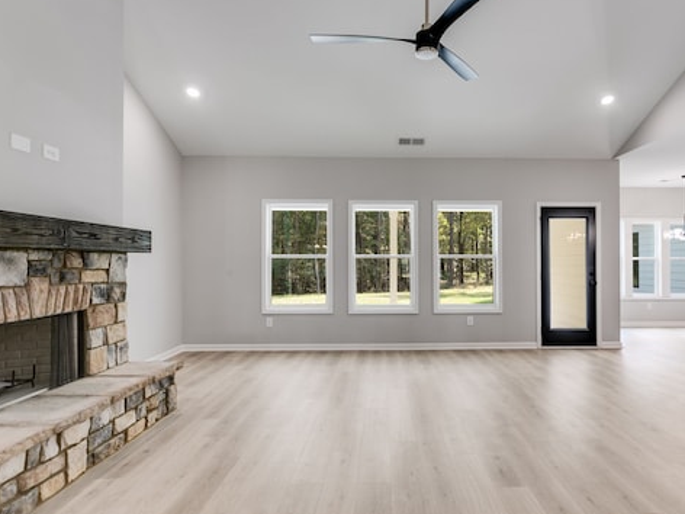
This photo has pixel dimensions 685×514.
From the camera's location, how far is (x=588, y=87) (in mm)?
5126

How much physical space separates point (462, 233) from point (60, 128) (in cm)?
499

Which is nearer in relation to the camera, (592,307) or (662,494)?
(662,494)

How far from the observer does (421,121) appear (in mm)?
5868

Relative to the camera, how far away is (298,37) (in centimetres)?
464

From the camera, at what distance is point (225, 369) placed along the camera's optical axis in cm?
566

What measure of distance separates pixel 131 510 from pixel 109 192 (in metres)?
2.42

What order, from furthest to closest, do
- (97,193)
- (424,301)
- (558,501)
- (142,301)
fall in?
(424,301)
(142,301)
(97,193)
(558,501)

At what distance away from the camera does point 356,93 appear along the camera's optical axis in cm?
542

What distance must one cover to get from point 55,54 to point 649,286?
9447 mm

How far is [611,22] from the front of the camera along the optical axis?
4.25m

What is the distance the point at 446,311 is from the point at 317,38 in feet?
14.3

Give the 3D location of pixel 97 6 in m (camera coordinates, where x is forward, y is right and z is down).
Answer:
(3.82, -1.85, -1.91)

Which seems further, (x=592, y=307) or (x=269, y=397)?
(x=592, y=307)

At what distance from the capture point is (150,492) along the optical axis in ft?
8.87

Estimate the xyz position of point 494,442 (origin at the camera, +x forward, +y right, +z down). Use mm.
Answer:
(3240, 1030, 1247)

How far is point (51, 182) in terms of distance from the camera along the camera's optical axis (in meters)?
3.28

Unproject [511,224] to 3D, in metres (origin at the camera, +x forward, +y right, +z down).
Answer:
(6.64, 2.39, -0.46)

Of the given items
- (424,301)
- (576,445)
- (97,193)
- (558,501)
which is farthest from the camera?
(424,301)

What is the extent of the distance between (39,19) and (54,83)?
14.7 inches

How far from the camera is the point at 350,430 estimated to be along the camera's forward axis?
3545mm

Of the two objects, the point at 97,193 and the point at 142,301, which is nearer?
the point at 97,193

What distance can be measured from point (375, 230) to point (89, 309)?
13.1 feet
